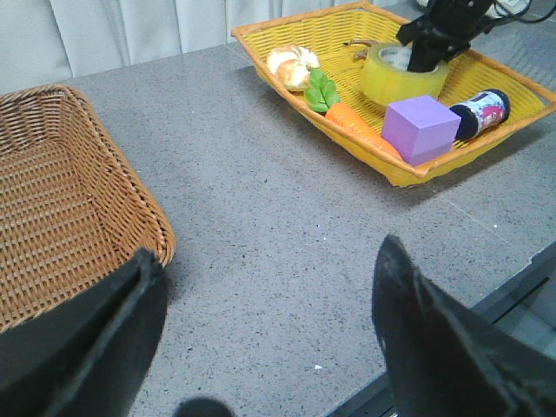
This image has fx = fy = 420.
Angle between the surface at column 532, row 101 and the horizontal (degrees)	51
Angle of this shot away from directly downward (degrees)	47
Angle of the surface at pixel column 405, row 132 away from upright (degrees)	4
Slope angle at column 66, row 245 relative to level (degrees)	2
